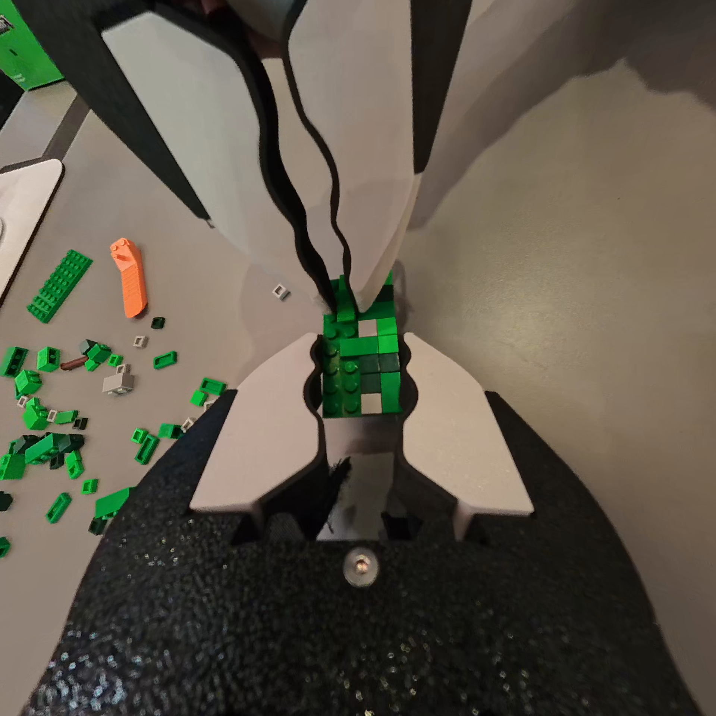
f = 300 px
depth from camera for the green plate near 60,286
Use a full sentence.
Measured from the camera, the green plate near 60,286 is 25.6 centimeters away.
In terms of distance from the camera, does the green Lego assembly near 360,371 exceed the green box near 23,50? Answer yes or no.
no
Which is further into the scene, the orange brick separator near 129,279 or point 361,455? Use a full sentence.
Of the orange brick separator near 129,279 and point 361,455, the one with the larger depth is the orange brick separator near 129,279.
Judging from the image, how far is the green box near 23,50 from point 564,216? Use a full sentence.
The green box near 23,50 and point 564,216 sit about 65.5 centimeters from each other.
the depth at point 9,503? Use a full sentence.
From where the picture was taken, point 9,503 is about 20.0 centimeters away.
Which has the larger depth value, point 138,207 or point 581,333? Use a full sentence.
Of point 138,207 and point 581,333, the more distant from the viewpoint is point 138,207.
